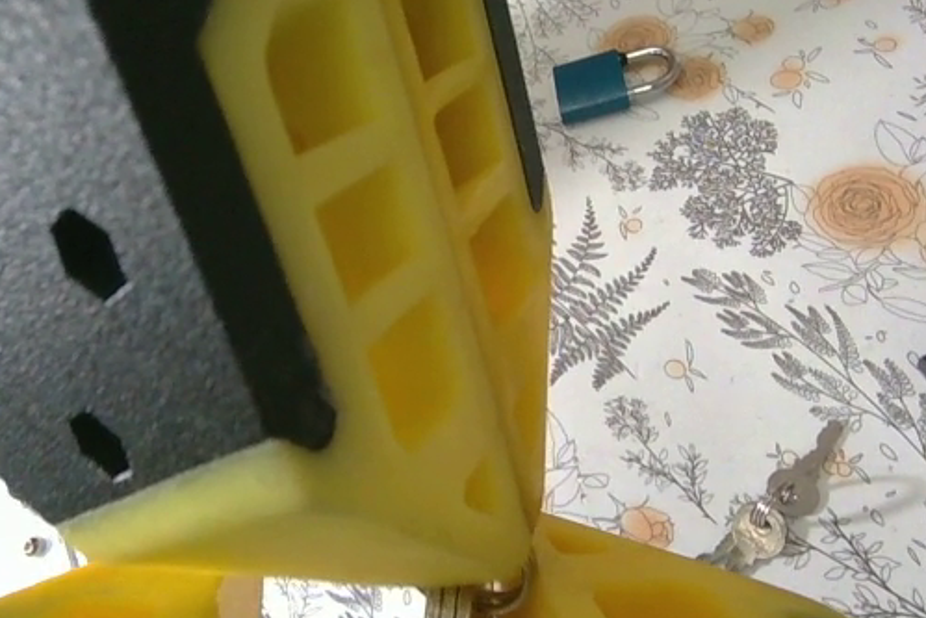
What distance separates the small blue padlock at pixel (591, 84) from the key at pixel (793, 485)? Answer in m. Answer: Somewhere around 0.211 m.
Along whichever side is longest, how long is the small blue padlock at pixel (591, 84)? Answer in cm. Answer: I'd guess 6.3 cm.
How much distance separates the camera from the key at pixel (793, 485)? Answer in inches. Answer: Maybe 10.0 in.
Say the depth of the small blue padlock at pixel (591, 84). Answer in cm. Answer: 37.1 cm from the camera.
